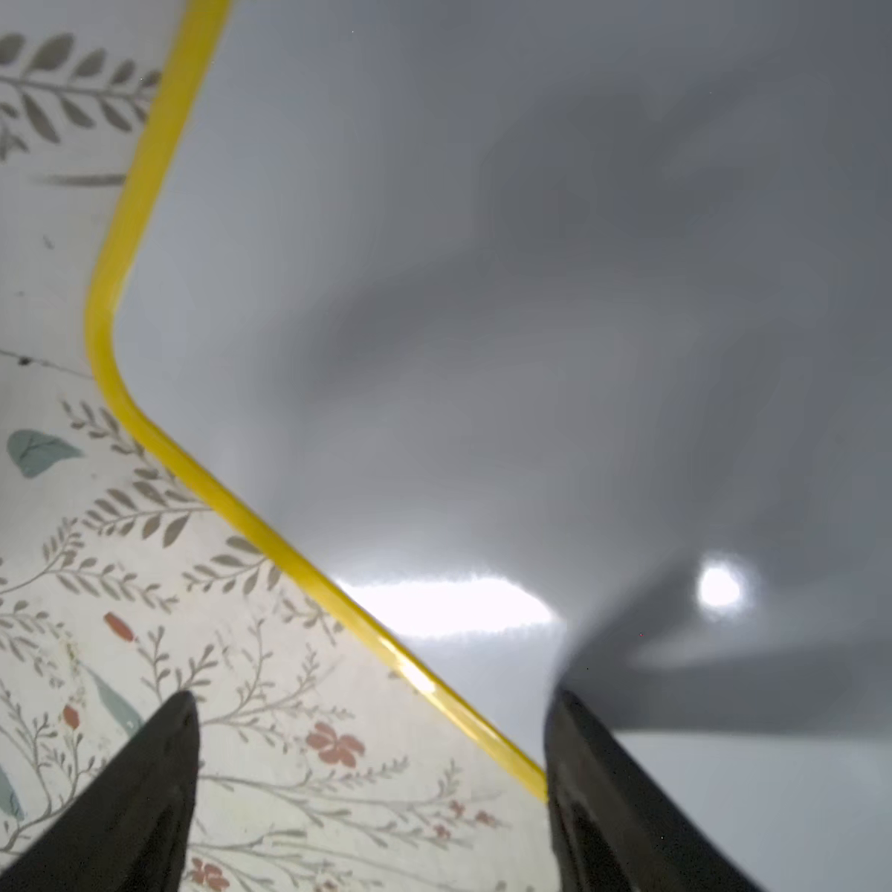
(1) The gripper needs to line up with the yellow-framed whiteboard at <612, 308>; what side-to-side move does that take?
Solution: Right 34 mm.
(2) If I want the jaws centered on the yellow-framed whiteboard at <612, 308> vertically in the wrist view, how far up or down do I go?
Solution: Up 71 mm.
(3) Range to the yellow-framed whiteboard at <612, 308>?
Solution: 73 mm.
